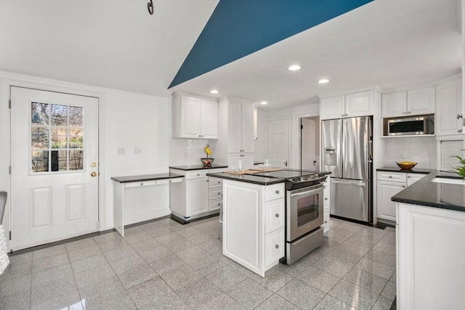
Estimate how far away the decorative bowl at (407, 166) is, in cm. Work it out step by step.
Edges: (396, 164), (417, 164)
Physical span ≈ 33.6 cm
Span in pixels = 417 − 396 = 21 px
Focal length ≈ 230 px
Depth = focal length × physical span ÷ span in pixels = 230 × 33.6 ÷ 21 = 368.0 cm
